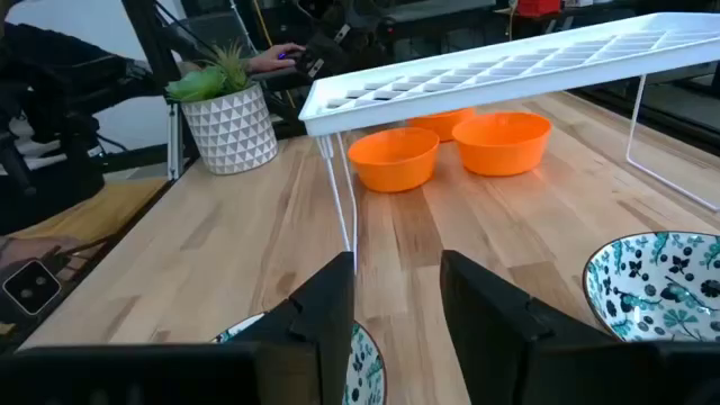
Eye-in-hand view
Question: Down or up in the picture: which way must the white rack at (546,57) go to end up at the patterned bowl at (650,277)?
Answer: Down

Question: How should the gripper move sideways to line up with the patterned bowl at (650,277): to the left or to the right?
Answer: Right

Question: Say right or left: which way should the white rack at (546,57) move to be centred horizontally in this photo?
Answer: Left

